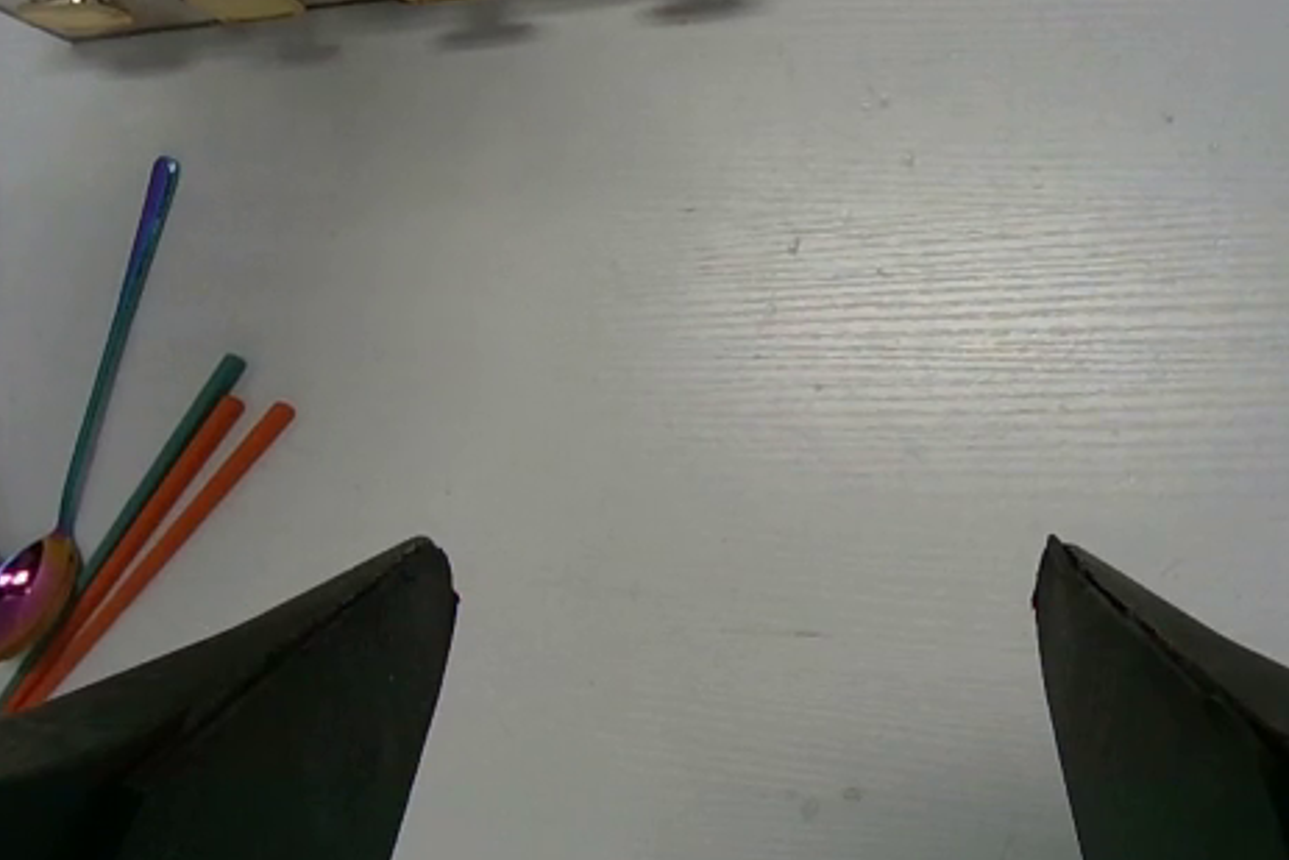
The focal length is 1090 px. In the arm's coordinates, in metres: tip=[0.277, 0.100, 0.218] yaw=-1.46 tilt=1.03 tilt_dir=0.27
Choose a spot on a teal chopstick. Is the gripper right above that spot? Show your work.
Teal chopstick: pixel (235, 365)
Spot straight below the gripper: (939, 572)
Offset right in the picture ≈ -0.267 m
Offset up in the picture ≈ 0.077 m
Picture right, in the arm's axes = (cos(yaw), sin(yaw)) = (cos(-1.46), sin(-1.46)) = (0.111, -0.994)
Picture up, in the arm's axes = (-sin(yaw), cos(yaw)) = (0.994, 0.111)
Move = offset right * picture right + offset up * picture up = -0.267 * (0.111, -0.994) + 0.077 * (0.994, 0.111) = (0.047, 0.274) m
New position = tip + move = (0.277, 0.100) + (0.047, 0.274) = (0.324, 0.374) m
Length of the move = sqrt(0.047^2 + 0.274^2) = 0.278 m
Lined up (within 0.02 m)? 0.278 >= 0.02, so no
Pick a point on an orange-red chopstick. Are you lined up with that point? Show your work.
Orange-red chopstick: pixel (277, 416)
Spot straight below the gripper: (939, 572)
Offset right in the picture ≈ -0.248 m
Offset up in the picture ≈ 0.057 m
Picture right, in the arm's axes = (cos(yaw), sin(yaw)) = (cos(-1.46), sin(-1.46)) = (0.111, -0.994)
Picture up, in the arm's axes = (-sin(yaw), cos(yaw)) = (0.994, 0.111)
Move = offset right * picture right + offset up * picture up = -0.248 * (0.111, -0.994) + 0.057 * (0.994, 0.111) = (0.029, 0.253) m
New position = tip + move = (0.277, 0.100) + (0.029, 0.253) = (0.306, 0.353) m
Length of the move = sqrt(0.029^2 + 0.253^2) = 0.255 m
Lined up (within 0.02 m)? 0.255 >= 0.02, so no
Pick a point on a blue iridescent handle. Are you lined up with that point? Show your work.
Blue iridescent handle: pixel (165, 176)
Spot straight below the gripper: (939, 572)
Offset right in the picture ≈ -0.306 m
Offset up in the picture ≈ 0.155 m
Picture right, in the arm's axes = (cos(yaw), sin(yaw)) = (cos(-1.46), sin(-1.46)) = (0.111, -0.994)
Picture up, in the arm's axes = (-sin(yaw), cos(yaw)) = (0.994, 0.111)
Move = offset right * picture right + offset up * picture up = -0.306 * (0.111, -0.994) + 0.155 * (0.994, 0.111) = (0.120, 0.321) m
New position = tip + move = (0.277, 0.100) + (0.120, 0.321) = (0.397, 0.421) m
Length of the move = sqrt(0.120^2 + 0.321^2) = 0.343 m
Lined up (within 0.02 m)? 0.343 >= 0.02, so no
